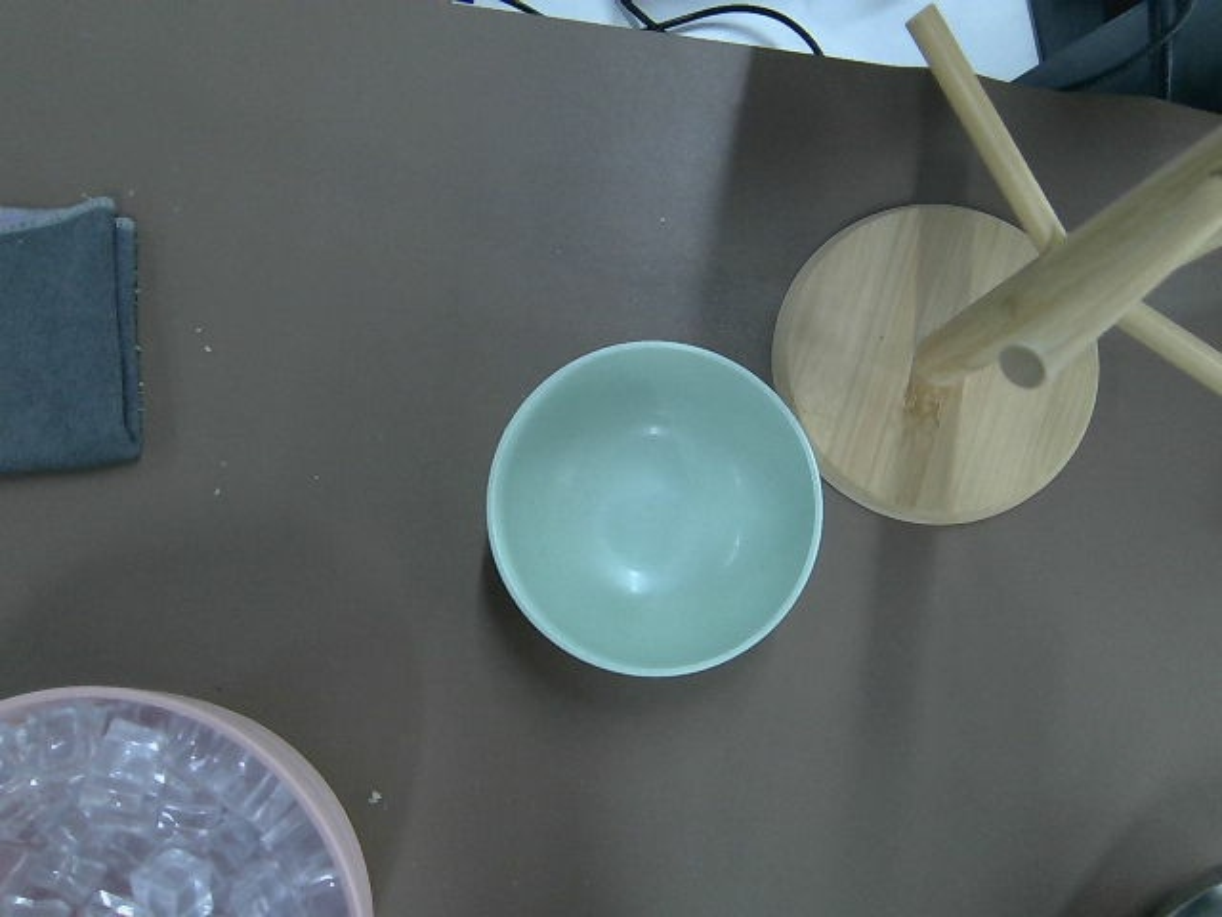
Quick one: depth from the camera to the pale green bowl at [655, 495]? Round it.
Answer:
0.40 meters
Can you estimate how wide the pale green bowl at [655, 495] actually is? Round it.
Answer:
0.13 meters
